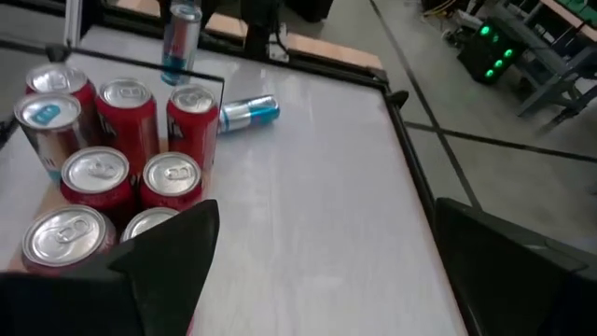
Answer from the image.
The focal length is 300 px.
Input: Which one's further back, point 247,208 or point 505,91? Tell me briefly.
Output: I'd go with point 505,91.
Input: Work out which of point 561,149 and the can near 182,38 is closer to the camera. Tell me briefly.
Output: The can near 182,38 is closer.
Input: Kindly provide the distance between the can near 182,38 and point 532,155. Tell me briefly.
Output: Around 325cm.
Input: Camera distance of point 322,23? Tell me briefly.
Output: I'd say 316cm.
Input: Find the real distance, not the image one, between point 60,230 and point 247,208. Tell me briefly.
Output: About 28cm, straight-line.
